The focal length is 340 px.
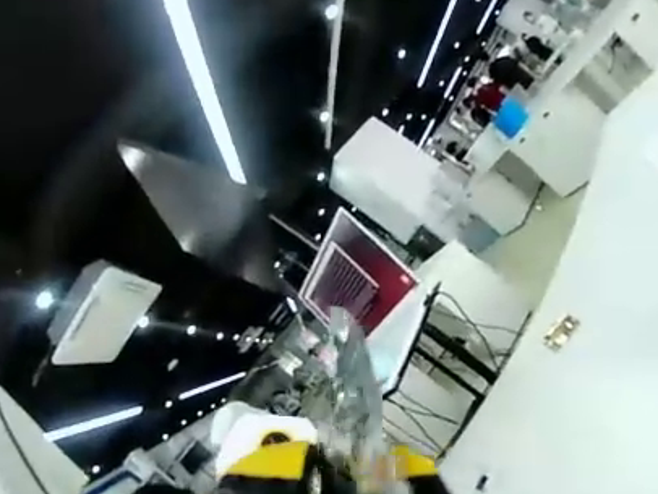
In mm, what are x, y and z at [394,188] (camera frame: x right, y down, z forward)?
(896, -814, 4575)

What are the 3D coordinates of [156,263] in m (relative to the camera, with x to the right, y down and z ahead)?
(-1.697, 0.120, 3.042)

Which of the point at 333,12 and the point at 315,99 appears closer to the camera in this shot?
the point at 333,12

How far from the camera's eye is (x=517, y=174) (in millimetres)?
3415

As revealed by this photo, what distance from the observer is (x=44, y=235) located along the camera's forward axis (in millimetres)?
1682

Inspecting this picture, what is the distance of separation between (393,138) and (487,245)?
209.0 cm

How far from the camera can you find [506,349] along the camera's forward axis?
73.90 inches

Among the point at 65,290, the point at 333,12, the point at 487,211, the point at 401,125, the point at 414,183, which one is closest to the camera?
the point at 65,290

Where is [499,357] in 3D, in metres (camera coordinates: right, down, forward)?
(1.077, 0.662, 1.853)

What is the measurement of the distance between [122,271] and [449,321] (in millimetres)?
2366

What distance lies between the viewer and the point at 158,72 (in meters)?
1.82

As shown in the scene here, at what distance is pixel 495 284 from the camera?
195.0cm

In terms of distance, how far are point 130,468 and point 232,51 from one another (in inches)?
223.50

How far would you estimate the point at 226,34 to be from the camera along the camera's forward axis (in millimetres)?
2110

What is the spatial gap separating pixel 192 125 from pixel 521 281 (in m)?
2.94

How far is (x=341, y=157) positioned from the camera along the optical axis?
15.740 feet

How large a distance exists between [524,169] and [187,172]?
3816 mm

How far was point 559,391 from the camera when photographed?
0.34m

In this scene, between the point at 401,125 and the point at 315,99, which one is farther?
the point at 401,125

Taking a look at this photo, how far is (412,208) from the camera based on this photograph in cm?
446.0

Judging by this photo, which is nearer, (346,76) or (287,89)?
(287,89)

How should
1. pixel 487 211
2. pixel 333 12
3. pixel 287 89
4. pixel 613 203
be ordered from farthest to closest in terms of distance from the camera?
pixel 487 211
pixel 287 89
pixel 333 12
pixel 613 203

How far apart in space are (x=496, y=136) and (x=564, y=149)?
0.77 m
